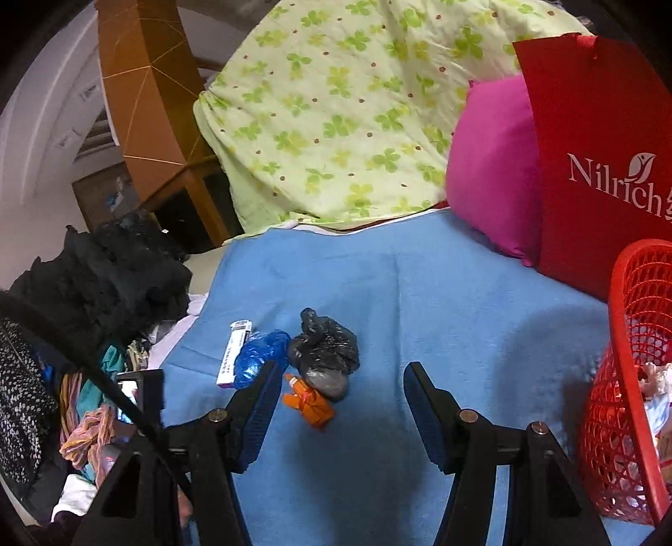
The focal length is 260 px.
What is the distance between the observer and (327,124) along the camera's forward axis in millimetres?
799

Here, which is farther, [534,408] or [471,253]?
[471,253]

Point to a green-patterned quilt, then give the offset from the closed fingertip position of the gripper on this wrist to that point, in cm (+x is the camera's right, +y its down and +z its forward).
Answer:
[336,109], offset (-1.7, -72.3, 63.9)

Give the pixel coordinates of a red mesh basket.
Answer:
(625, 378)

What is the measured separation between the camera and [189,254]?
968 millimetres

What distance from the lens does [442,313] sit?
31.9cm

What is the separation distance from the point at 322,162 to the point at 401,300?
0.702m

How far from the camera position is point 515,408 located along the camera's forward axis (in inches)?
7.18

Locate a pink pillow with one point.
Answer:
(491, 177)

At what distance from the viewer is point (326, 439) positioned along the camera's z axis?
0.764 ft

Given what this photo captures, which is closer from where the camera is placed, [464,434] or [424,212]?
[464,434]

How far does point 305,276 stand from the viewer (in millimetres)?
571

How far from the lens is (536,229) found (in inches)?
11.62

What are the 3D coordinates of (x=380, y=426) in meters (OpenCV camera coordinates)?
(0.039, 0.126, 0.225)

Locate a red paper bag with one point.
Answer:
[600,159]

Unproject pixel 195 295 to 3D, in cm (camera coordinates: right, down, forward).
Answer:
(-46.5, -0.4, 73.9)

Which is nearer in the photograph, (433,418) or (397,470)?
(433,418)

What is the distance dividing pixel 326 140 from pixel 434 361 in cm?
86.8

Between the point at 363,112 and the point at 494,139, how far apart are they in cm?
62.4

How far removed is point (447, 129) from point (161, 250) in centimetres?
106.5

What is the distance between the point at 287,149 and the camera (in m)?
0.855
